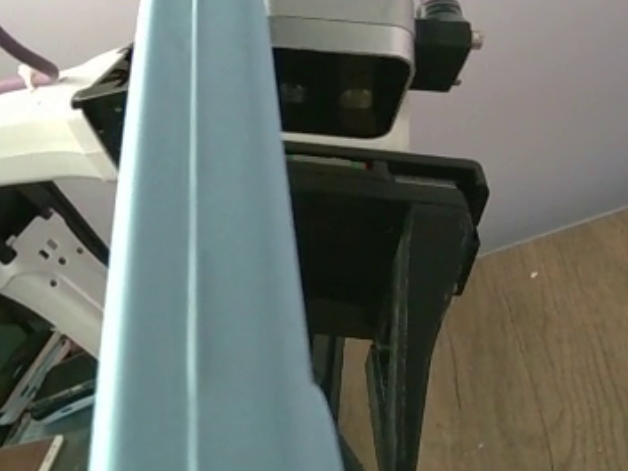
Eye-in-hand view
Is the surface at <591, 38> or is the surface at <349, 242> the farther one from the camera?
surface at <591, 38>
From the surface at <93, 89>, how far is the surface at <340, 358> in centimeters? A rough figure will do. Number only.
48
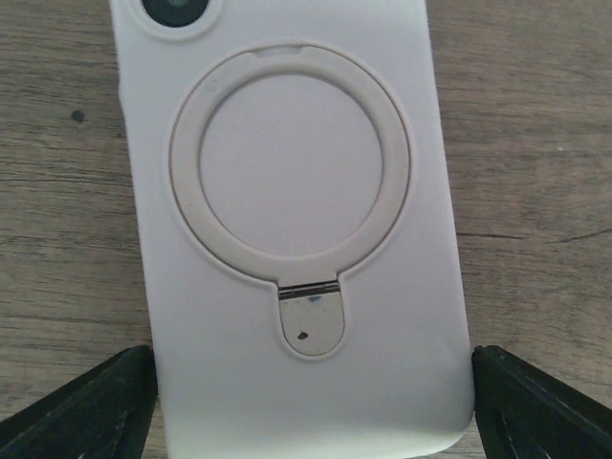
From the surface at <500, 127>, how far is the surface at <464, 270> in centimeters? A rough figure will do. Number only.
4
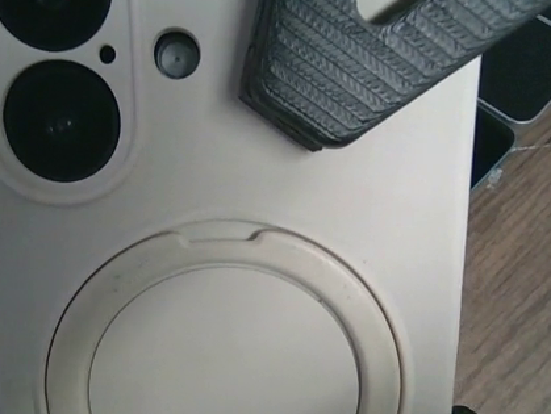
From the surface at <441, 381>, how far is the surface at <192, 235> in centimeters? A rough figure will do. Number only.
4
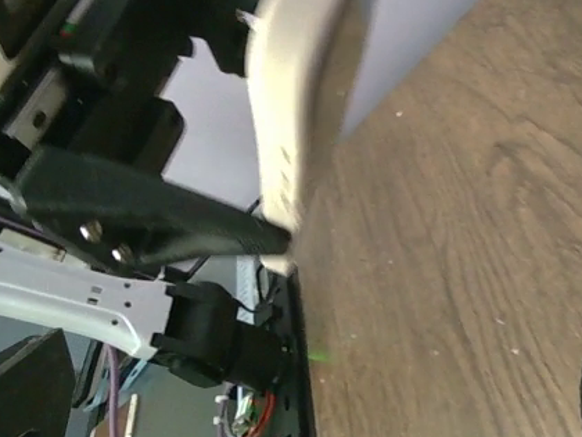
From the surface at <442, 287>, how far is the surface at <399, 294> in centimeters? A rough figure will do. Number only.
5
